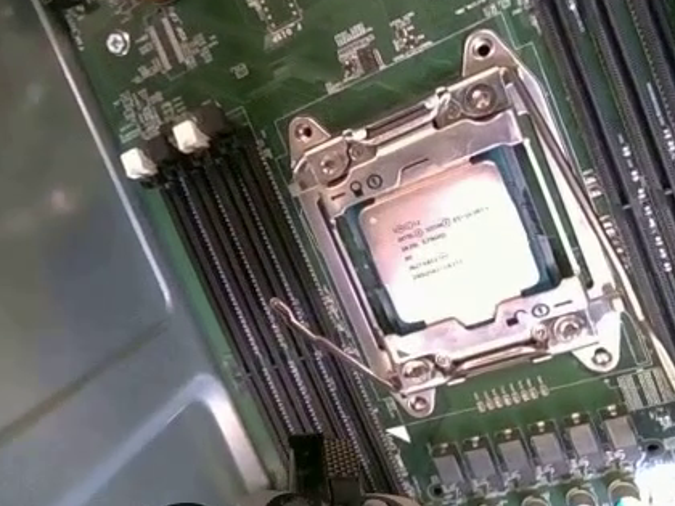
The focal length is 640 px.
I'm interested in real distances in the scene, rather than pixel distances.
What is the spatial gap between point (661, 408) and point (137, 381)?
0.152 m

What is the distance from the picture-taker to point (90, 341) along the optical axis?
0.170m

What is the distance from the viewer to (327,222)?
19.7 cm

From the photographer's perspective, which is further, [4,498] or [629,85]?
[629,85]

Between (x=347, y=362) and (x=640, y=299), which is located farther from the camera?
(x=347, y=362)

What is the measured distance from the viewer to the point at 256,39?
0.192 meters

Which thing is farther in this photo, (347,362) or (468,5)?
(347,362)

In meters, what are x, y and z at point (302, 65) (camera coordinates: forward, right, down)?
(0.191, -0.011, -0.056)

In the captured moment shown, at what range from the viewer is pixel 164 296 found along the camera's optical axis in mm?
209

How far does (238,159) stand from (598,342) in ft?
0.387

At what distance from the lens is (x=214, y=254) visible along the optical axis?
0.209 meters

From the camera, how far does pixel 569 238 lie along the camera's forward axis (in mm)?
181

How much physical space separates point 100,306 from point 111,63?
83 millimetres

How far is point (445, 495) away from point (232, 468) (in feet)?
0.238

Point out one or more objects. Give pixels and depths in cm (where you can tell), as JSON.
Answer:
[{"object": "thin wire lever", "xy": [322, 344]}, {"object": "cpu", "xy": [450, 238], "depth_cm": 18.4}, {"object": "black memory strips", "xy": [238, 259], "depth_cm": 20.6}]

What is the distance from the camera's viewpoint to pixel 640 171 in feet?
0.572

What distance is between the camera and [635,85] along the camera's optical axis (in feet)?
0.554

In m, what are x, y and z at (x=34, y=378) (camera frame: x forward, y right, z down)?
(0.147, -0.074, 0.031)
